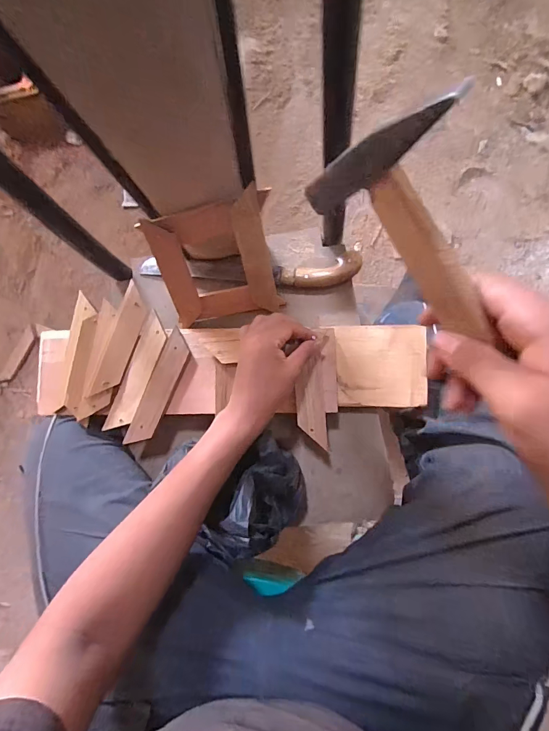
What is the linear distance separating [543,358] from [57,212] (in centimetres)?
49.3

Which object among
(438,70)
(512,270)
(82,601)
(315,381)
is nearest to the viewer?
(82,601)

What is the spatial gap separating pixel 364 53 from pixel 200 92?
1.008m

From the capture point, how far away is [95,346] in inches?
19.51

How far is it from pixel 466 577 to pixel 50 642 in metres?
0.354

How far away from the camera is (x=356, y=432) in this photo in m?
0.497

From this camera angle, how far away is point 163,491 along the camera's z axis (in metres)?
0.357

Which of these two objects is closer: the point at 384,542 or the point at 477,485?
the point at 477,485

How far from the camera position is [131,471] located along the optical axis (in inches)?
18.86

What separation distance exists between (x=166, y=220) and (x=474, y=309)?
0.382 meters

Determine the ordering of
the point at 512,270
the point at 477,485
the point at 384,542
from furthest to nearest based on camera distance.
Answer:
the point at 512,270 > the point at 384,542 > the point at 477,485

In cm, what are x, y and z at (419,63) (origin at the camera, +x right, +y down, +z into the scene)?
(41.7, -87.0, 103.3)

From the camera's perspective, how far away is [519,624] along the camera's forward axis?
30.7 centimetres

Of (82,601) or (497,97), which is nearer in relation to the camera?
(82,601)

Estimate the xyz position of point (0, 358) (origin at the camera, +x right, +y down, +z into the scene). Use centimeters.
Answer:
(-80.1, -2.1, 105.0)

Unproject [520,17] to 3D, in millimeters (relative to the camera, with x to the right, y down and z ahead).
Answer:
(687, -970, 999)

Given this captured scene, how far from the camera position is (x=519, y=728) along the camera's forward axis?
29.4 cm

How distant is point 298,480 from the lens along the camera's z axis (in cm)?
45.5

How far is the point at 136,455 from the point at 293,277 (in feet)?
1.147

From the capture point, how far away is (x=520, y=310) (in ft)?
0.602

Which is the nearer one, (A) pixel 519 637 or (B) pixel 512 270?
(A) pixel 519 637

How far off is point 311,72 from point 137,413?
1.134m

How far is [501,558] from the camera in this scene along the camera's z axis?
31.7 cm
